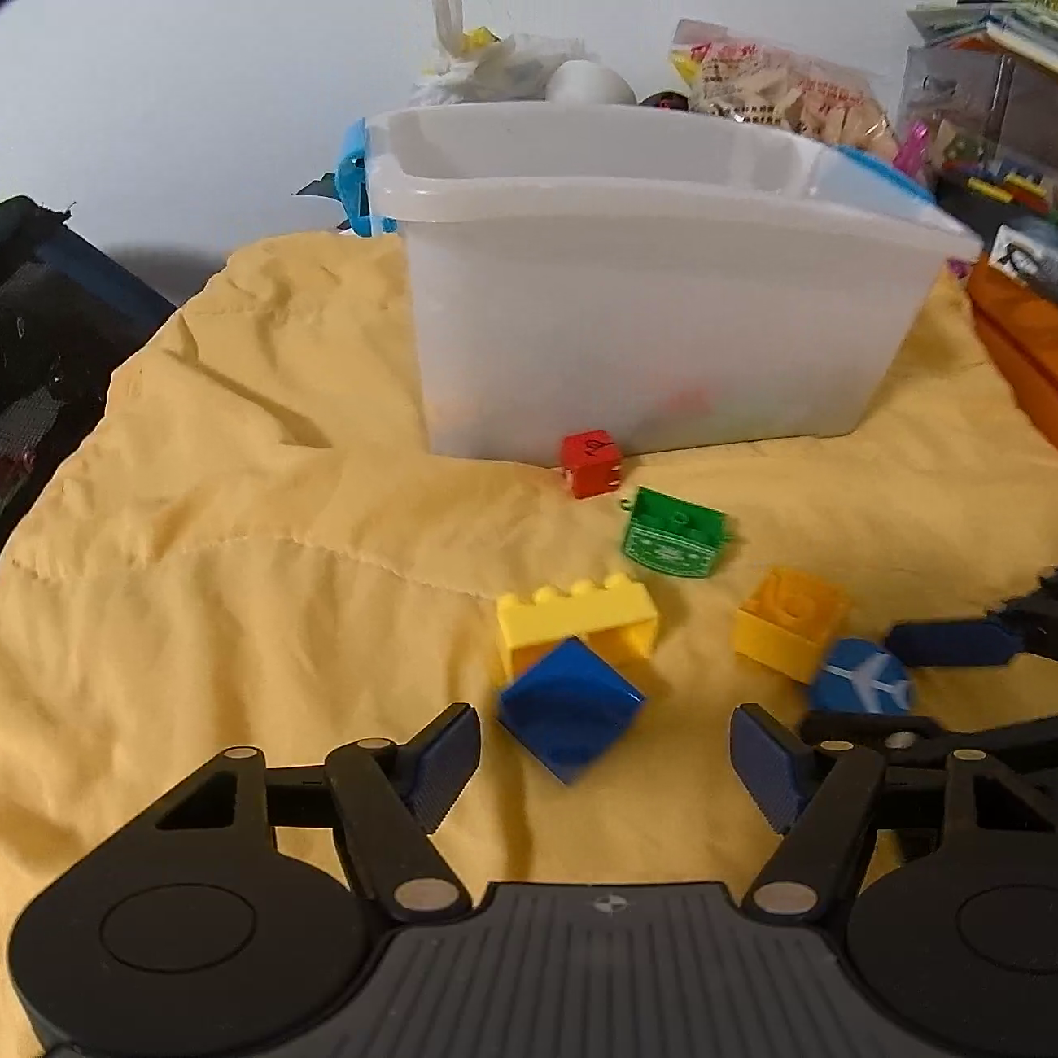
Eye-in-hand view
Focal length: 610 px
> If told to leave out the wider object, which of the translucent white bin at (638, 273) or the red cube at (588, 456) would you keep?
the red cube
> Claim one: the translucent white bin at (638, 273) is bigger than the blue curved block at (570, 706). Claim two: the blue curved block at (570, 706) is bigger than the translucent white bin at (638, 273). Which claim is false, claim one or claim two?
claim two
